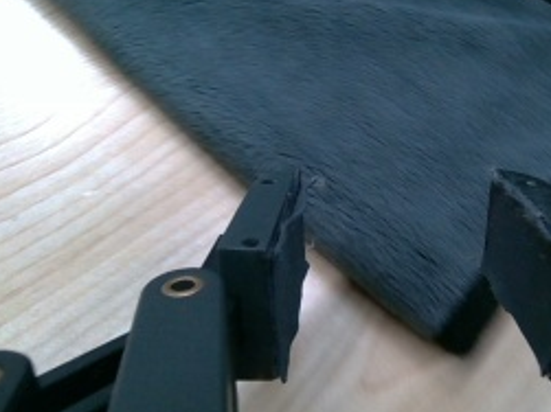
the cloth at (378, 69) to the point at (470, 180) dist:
0.060 m.
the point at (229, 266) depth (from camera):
0.077 m.
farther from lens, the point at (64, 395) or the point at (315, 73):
The point at (315, 73).
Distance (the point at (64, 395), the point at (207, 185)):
0.092 m.
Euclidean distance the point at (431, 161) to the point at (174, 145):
0.088 m.
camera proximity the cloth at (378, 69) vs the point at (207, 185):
The point at (207, 185).
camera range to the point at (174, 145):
0.164 m.
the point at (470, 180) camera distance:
0.159 m.
